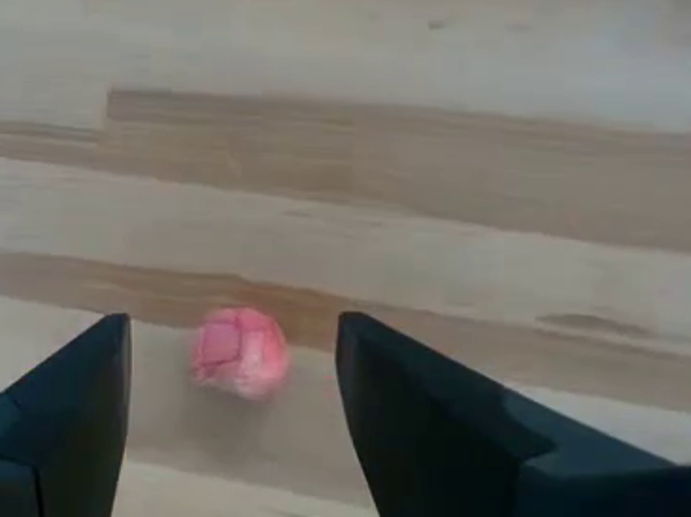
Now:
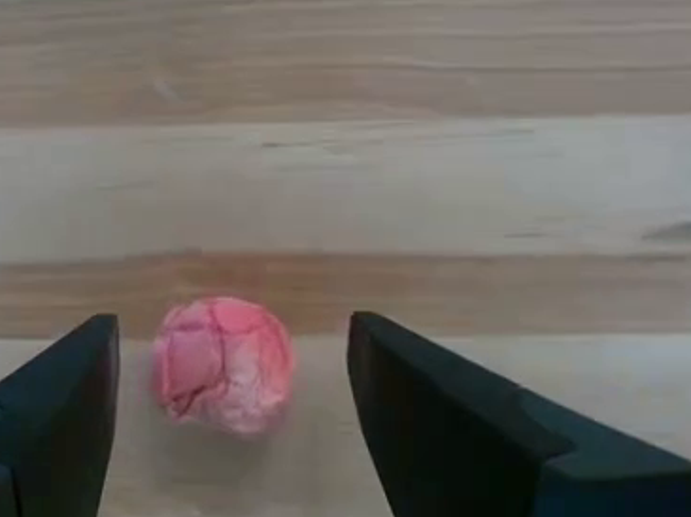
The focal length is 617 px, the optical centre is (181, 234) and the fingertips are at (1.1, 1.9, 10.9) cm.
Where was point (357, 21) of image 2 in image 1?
[373, 143]
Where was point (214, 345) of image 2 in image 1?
[235, 336]
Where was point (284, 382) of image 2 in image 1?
[278, 366]
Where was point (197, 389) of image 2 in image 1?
[219, 361]
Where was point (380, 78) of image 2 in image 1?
[381, 182]
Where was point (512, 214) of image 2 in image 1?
[456, 287]
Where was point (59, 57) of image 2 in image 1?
[167, 134]
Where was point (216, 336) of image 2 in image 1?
[237, 330]
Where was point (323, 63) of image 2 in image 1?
[344, 166]
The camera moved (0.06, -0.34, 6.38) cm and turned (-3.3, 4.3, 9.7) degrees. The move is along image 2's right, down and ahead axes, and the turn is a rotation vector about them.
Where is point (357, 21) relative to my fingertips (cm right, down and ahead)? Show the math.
In image 1: (373, 143)
Lens distortion: small
Corrected for the turn = (373, 143) rotated by (3.3, -4.3, -9.7) degrees = (305, 82)
Shift in y = 82 - 21 = 61 px
Pixels from centre = 82 - 234 = -152 px
Depth = (focal length × move down - pixels from centre × move ahead) / shift = (617 × (-0.34) - (-152) × 6.38) / 61 = (-209.78 - (-969.76)) / 61 = 759.98 / 61 = 12.5 cm
Right of the camera = (x - centre x) × depth / focal length = (357 - 181) × 12.5 / 617 = 3.6 cm
Down from the camera = (y - centre y) × depth / focal length = (21 - 234) × 12.5 / 617 = -4.3 cm
From the fingertips = (right, down, depth) - fingertips = (3.6, -4.3, 12.5) - (1.1, 1.9, 10.9) = (2.5, -6.2, 1.6) cm
Between the fingers? no
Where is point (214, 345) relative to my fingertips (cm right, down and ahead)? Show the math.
In image 1: (235, 336)
Lens distortion: small
Corrected for the turn = (235, 336) rotated by (3.3, -4.3, -9.7) degrees = (202, 293)
Shift in y = 293 - 345 = -52 px
Pixels from centre = 293 - 234 = 59 px
Depth = (focal length × move down - pixels from centre × move ahead) / shift = (617 × (-0.34) - 59 × 6.38) / (-52) = (-209.78 - 376.42) / (-52) = -586.2 / (-52) = 11.3 cm
Right of the camera = (x - centre x) × depth / focal length = (214 - 181) × 11.3 / 617 = 0.6 cm
Down from the camera = (y - centre y) × depth / focal length = (345 - 234) × 11.3 / 617 = 2.0 cm
From the fingertips = (right, down, depth) - fingertips = (0.6, 2.0, 11.3) - (1.1, 1.9, 10.9) = (-0.5, 0.1, 0.4) cm
Between the fingers? yes
